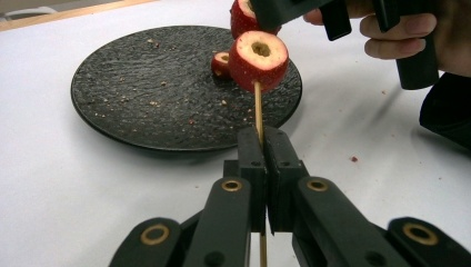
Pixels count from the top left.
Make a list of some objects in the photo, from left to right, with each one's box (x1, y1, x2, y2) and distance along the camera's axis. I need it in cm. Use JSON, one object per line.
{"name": "black round plate", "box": [71, 26, 302, 151], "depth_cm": 22.8}
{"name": "red hawthorn fruit", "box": [211, 51, 231, 79], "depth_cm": 24.1}
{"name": "red hawthorn fruit", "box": [229, 31, 289, 92], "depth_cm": 13.3}

